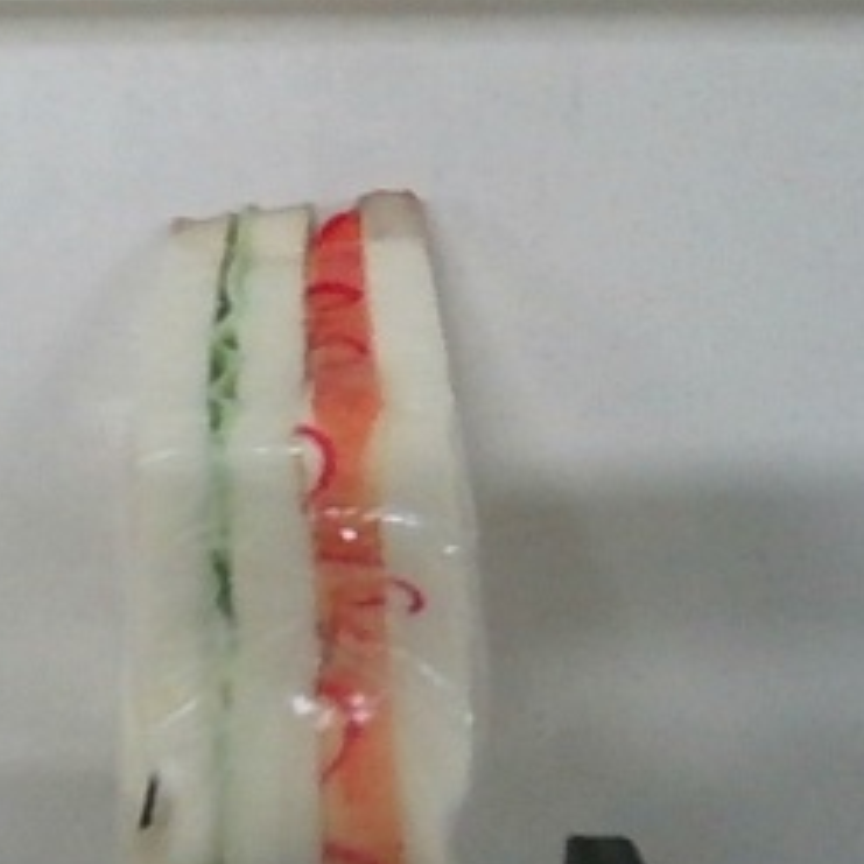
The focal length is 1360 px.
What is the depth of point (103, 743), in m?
0.266
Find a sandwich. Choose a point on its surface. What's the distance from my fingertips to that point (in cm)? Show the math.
Where the fingertips would meet: pixel (188, 858), depth: about 16.3 cm
Sandwich: pixel (299, 652), depth: about 18.6 cm
Ahead = object depth - fingertip depth = 18.6 - 16.3 = 2.3 cm
Right of the fingertips: about 1.3 cm
Down from the fingertips: about -2.1 cm
Straight-line distance = sqrt(ahead^2 + right^2 + down^2) = sqrt(2.3^2 + 1.3^2 + (-2.1)^2) = 3.4 cm
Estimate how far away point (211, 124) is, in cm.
25.4
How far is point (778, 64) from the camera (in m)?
0.250
